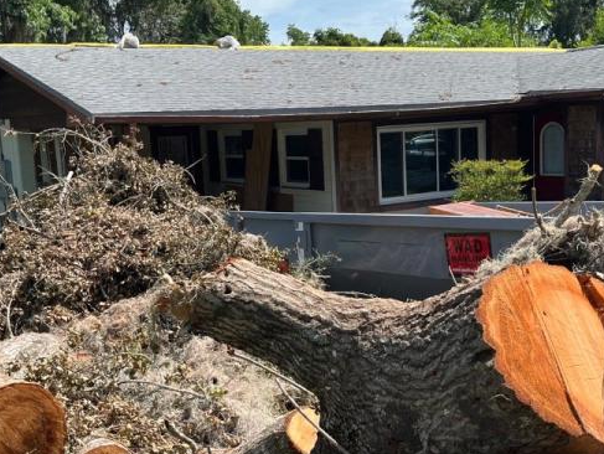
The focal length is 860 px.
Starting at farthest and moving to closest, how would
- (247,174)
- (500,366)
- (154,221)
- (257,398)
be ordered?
1. (247,174)
2. (154,221)
3. (257,398)
4. (500,366)

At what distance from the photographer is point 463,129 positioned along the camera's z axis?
17.0 meters

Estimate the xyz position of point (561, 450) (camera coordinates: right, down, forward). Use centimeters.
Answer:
(99, 86, 320)

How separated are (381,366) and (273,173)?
13.1 meters

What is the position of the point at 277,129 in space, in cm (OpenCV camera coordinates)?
(-46, -184, 1640)

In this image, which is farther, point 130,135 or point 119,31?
point 119,31

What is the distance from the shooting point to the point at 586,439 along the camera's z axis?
314cm

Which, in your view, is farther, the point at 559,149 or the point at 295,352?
the point at 559,149

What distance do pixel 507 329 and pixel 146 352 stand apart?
4094 mm

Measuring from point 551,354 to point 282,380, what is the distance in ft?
5.02

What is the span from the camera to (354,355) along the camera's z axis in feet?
12.2

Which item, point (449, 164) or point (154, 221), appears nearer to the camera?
point (154, 221)

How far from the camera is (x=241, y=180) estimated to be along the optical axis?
17.2m

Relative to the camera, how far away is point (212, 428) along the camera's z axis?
5.25 m

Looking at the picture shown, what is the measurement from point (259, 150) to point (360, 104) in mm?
2686

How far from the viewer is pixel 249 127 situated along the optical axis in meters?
16.7

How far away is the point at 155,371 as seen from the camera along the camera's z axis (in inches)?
240

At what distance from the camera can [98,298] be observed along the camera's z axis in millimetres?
8157

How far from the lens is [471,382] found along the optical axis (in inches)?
129

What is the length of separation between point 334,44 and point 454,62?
25030mm

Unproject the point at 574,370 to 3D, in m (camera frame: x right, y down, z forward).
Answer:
(1.05, 0.55, 3.24)

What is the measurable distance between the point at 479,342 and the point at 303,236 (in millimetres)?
5600

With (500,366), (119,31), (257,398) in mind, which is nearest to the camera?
(500,366)
